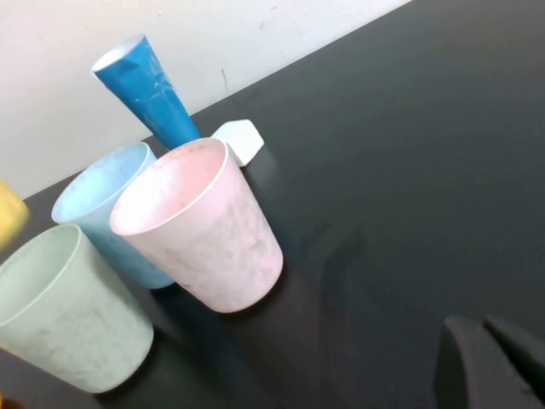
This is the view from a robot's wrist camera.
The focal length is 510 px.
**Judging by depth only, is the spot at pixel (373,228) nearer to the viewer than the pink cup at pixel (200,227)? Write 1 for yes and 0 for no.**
0

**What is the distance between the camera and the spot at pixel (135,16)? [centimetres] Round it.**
46

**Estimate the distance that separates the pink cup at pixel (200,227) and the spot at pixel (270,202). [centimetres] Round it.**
10

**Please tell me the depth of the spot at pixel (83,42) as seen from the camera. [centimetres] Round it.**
47

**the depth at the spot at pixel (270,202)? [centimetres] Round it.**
32

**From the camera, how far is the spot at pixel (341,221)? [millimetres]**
274

